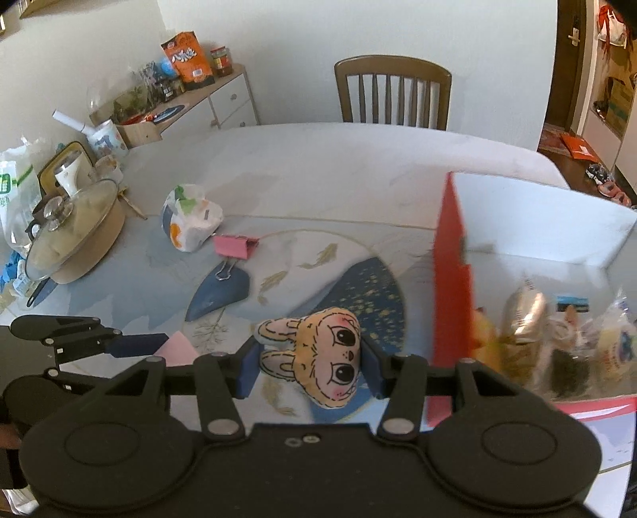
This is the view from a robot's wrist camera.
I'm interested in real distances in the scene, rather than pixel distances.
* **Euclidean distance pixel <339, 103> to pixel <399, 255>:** 105.6 centimetres.
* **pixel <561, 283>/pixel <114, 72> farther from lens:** Pixel <114, 72>.
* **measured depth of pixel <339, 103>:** 112.4 centimetres.
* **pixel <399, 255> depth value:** 33.9 centimetres.
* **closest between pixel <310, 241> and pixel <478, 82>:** Pixel <310, 241>.
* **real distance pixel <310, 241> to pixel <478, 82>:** 107.3 centimetres.
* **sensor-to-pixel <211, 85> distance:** 96.3 centimetres.
